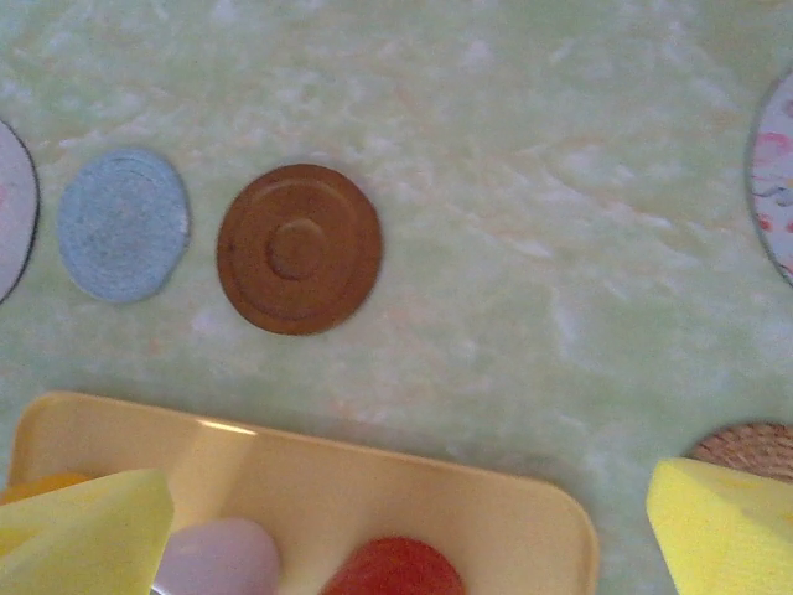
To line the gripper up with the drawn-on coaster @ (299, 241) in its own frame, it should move 6.6 centimeters to the left and 2.4 centimeters down.
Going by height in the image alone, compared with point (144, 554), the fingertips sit higher.
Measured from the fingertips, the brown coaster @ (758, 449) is 25.2 centimeters away.
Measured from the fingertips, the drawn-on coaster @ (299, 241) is 23.7 centimeters away.
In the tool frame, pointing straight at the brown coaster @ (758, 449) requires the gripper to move down.
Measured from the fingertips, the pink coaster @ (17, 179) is 41.1 centimeters away.
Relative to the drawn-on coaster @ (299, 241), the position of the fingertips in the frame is lower.
